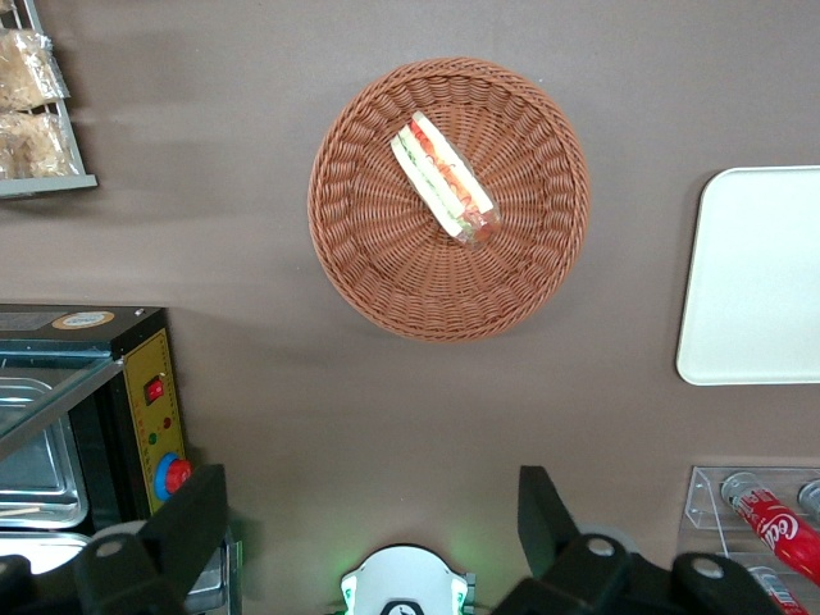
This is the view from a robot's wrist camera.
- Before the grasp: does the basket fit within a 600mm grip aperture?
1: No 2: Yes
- 2
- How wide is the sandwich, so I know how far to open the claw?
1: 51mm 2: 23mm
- 1
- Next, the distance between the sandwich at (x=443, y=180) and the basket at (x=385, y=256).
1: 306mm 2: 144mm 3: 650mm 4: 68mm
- 2
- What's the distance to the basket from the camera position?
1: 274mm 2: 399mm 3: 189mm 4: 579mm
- 4
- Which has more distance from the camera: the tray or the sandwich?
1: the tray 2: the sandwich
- 1
